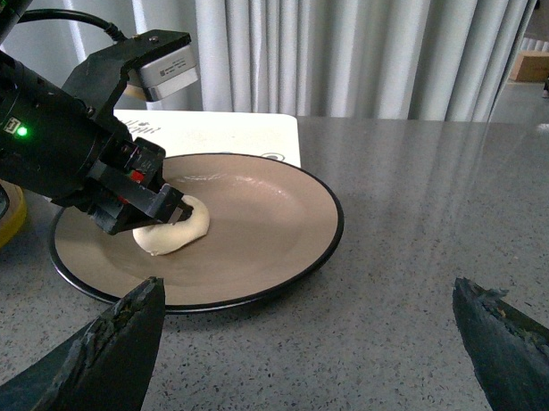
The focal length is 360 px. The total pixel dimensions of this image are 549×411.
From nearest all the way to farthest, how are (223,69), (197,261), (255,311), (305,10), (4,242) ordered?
(255,311), (197,261), (4,242), (305,10), (223,69)

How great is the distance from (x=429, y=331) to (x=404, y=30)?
0.57 m

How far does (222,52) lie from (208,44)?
2.8cm

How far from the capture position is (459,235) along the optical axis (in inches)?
13.83

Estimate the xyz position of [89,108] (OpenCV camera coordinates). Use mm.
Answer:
(-108, -57, 207)

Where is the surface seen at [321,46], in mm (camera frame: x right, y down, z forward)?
(88, -295, 660)

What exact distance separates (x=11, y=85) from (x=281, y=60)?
541 millimetres

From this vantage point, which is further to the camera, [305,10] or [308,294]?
[305,10]

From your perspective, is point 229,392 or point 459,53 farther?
point 459,53

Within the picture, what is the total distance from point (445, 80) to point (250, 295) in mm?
639

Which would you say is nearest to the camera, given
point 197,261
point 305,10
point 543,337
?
point 543,337

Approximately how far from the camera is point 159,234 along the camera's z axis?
0.27 m

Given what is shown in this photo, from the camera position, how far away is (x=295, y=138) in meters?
0.55

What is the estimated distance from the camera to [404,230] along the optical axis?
357 millimetres

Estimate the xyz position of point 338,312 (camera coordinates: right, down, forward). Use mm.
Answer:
(47, 78, 258)

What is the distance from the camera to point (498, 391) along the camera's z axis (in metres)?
0.08

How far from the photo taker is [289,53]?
642 millimetres

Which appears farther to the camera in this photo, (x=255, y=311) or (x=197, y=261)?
(x=197, y=261)

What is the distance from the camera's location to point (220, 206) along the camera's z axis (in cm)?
34.7

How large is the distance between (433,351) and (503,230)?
19.8cm

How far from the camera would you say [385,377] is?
21.3 centimetres

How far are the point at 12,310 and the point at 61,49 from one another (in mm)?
644

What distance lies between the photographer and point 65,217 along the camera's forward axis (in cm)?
26.9
